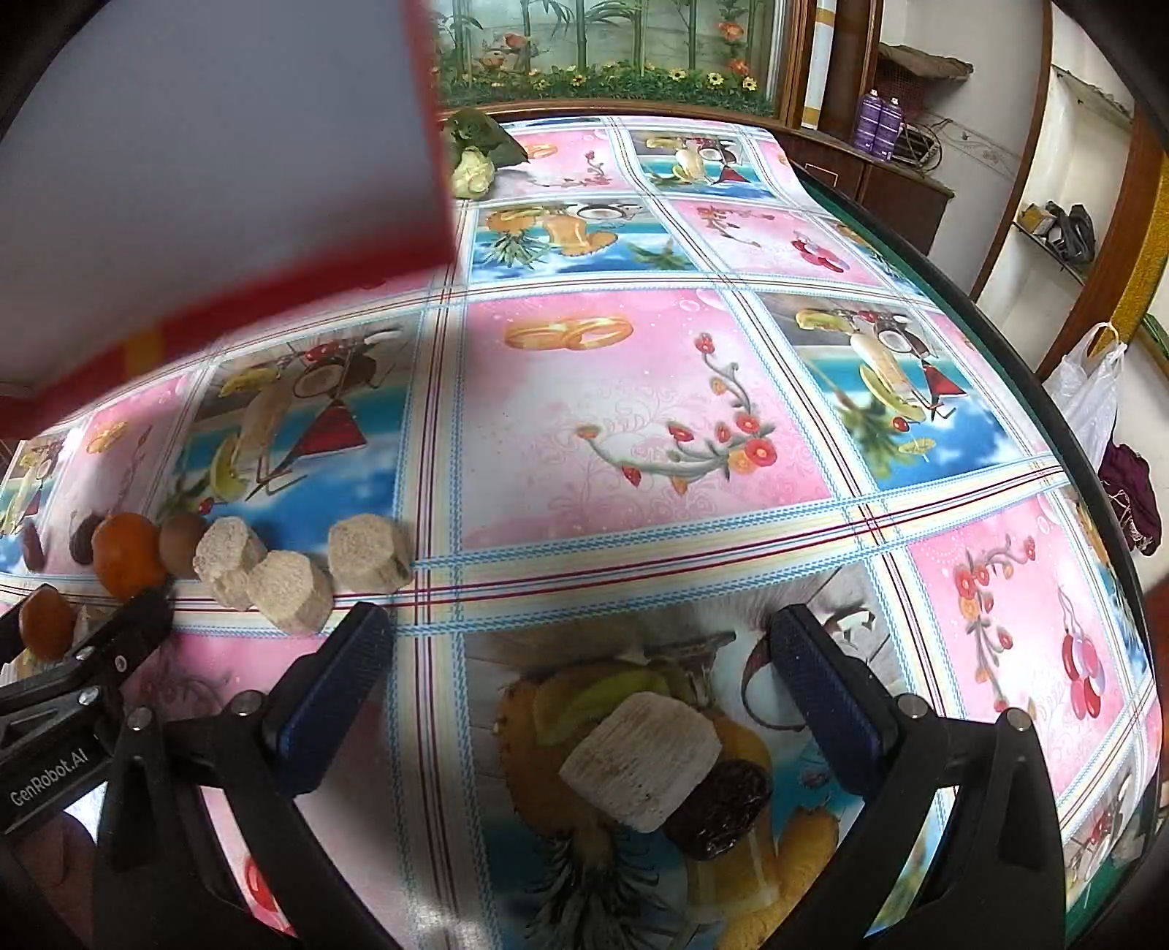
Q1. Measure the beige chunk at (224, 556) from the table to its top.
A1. 0.7 inches

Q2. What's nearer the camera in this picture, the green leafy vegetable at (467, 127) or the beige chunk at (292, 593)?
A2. The beige chunk

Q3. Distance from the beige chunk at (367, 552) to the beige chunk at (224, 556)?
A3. 2.0 inches

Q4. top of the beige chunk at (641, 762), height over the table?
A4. 0.9 inches

